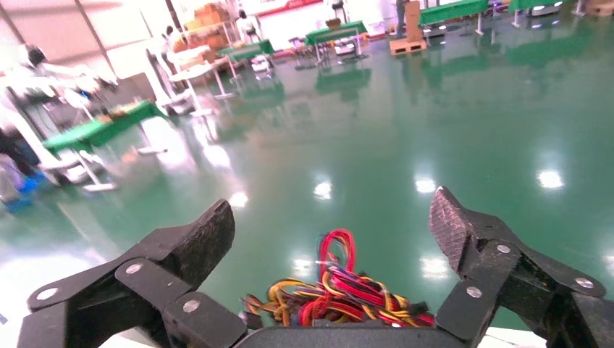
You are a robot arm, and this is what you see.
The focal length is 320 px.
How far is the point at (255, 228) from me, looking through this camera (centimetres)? 197.9 centimetres.
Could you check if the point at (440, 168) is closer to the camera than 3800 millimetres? yes
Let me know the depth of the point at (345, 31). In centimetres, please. I'd say 459.5 centimetres.
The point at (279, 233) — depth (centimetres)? The depth is 188.6 centimetres.
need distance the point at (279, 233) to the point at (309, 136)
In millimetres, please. Somewhere around 1184 millimetres.
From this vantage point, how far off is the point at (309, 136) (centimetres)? Roughly 282.4 centimetres from the viewpoint.
